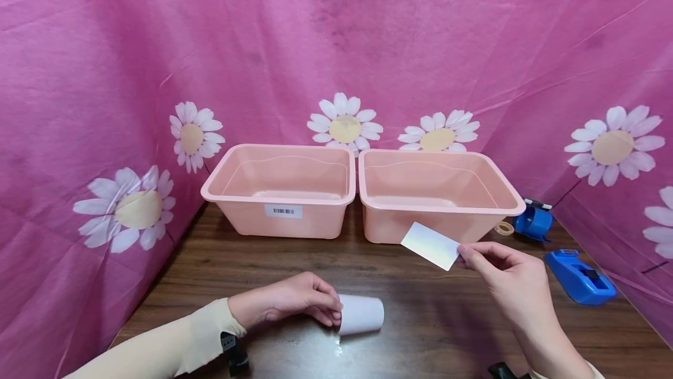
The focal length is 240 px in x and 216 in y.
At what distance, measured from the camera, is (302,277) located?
1.385 feet

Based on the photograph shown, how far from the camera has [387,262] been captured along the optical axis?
564 millimetres

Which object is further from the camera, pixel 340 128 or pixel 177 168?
pixel 340 128

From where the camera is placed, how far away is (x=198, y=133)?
58.7cm

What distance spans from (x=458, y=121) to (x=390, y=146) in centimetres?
16.1

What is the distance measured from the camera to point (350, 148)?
2.069 feet

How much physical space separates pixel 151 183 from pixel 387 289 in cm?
50.3

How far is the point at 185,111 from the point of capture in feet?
1.73

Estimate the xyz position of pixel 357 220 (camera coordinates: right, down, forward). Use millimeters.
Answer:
(72, 94, 663)

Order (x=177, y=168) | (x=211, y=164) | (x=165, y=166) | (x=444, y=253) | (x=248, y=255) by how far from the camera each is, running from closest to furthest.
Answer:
1. (x=444, y=253)
2. (x=165, y=166)
3. (x=177, y=168)
4. (x=248, y=255)
5. (x=211, y=164)

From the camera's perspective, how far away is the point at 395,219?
0.51 metres

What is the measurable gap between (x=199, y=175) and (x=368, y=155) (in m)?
0.44

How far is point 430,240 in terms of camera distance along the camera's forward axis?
1.243 feet

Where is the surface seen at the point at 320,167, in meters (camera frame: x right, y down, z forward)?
(-0.030, -0.069, 0.682)

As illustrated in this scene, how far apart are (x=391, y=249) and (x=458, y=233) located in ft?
0.51

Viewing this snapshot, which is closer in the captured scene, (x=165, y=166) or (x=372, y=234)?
(x=165, y=166)

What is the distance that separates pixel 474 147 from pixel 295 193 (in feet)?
1.65

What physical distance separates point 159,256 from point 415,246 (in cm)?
52.4

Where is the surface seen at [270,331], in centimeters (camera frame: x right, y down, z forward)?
(-11.2, 29.1, 44.9)

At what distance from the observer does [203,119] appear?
57.5cm

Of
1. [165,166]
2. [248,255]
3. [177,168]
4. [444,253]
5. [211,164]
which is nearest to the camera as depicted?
[444,253]

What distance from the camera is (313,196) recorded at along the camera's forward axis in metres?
0.74

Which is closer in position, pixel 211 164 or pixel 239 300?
pixel 239 300
